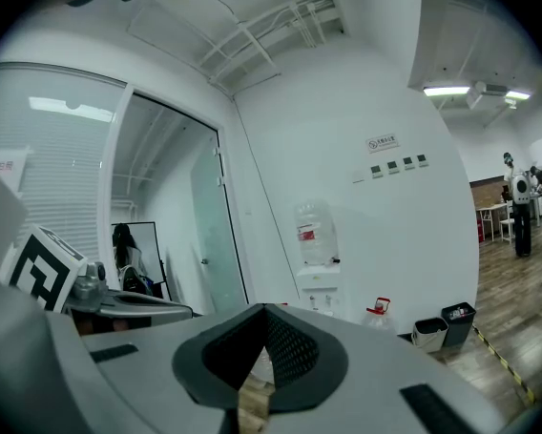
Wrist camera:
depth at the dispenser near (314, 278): 0.87 m.
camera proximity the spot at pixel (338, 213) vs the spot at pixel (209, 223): The spot at pixel (338, 213).
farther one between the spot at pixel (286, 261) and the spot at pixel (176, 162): The spot at pixel (176, 162).
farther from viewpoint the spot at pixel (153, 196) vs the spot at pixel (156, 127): The spot at pixel (153, 196).
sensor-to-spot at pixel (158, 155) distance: 2.25 m.
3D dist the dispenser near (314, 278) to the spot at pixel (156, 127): 2.92 m.
